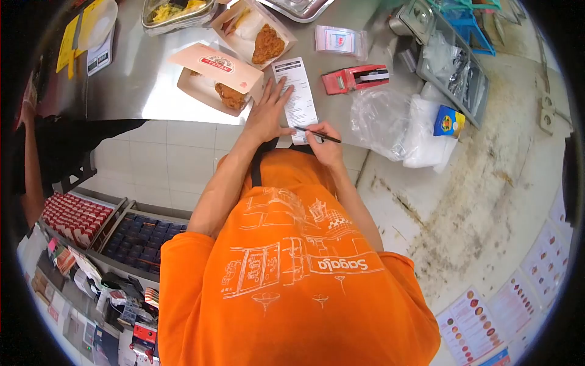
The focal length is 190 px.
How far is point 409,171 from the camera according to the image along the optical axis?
993 mm

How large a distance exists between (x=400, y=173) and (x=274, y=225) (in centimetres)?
109.2

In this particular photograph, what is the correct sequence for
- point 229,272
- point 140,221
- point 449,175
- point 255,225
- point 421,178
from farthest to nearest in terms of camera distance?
point 140,221 > point 421,178 > point 449,175 > point 255,225 > point 229,272

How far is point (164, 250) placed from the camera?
255 millimetres

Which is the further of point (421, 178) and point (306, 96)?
point (421, 178)

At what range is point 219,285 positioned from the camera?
18.0cm

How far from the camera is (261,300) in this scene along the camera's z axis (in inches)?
6.61

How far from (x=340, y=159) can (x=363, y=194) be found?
115.3cm

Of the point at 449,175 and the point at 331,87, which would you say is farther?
the point at 449,175

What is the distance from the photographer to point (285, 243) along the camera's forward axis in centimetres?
23.3

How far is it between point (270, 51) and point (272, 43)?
0.91 inches

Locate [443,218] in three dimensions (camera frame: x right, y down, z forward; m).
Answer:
(0.750, 0.190, 0.708)

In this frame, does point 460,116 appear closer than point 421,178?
Yes

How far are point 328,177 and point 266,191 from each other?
20.5cm

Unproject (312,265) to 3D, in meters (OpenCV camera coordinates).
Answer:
(0.021, 0.105, 0.214)

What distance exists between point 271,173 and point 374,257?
265mm

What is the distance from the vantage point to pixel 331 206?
1.037 feet

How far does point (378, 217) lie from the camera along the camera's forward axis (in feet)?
4.15

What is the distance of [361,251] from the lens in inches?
9.73

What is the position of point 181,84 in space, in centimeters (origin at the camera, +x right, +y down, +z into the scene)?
(-25.2, -21.5, 31.7)

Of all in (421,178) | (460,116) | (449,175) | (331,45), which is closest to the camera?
(331,45)

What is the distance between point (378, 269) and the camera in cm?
21.9

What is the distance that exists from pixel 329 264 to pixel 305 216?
0.10 metres
